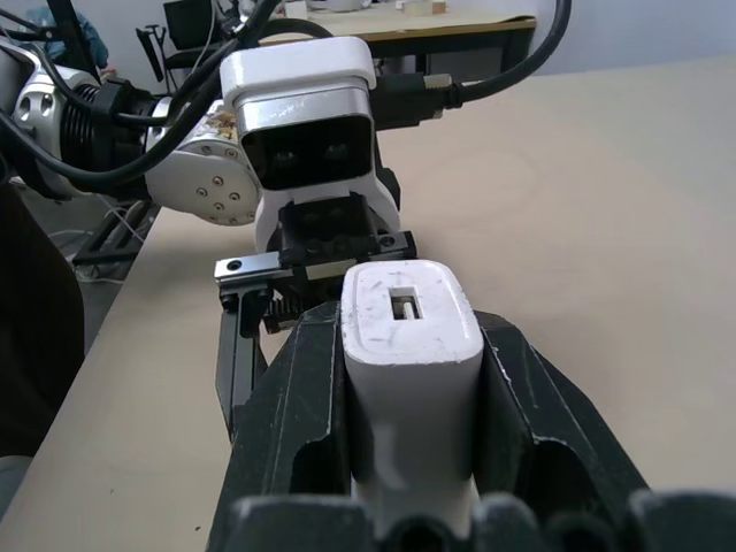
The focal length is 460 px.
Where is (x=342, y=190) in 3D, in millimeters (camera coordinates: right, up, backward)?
(-8, 33, -179)

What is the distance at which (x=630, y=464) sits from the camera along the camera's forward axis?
0.192 feet

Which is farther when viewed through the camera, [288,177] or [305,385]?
[288,177]

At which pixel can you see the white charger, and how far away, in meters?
(407, 346), 0.068 meters

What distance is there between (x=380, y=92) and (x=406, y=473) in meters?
0.128

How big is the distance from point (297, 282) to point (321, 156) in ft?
0.152

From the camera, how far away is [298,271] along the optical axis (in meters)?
0.167

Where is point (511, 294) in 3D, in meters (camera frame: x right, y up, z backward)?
(0.079, -0.010, -0.238)

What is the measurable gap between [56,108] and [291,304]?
168mm

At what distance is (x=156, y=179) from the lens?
24.9 cm

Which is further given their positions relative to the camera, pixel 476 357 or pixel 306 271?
pixel 306 271

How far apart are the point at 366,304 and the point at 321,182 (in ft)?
0.334

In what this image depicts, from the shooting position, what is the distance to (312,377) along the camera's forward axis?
2.56 inches

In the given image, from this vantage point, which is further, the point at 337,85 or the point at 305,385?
the point at 337,85

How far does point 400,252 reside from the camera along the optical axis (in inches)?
6.79

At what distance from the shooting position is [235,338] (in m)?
0.153

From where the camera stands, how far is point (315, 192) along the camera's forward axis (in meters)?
0.176

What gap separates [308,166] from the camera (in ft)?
0.524
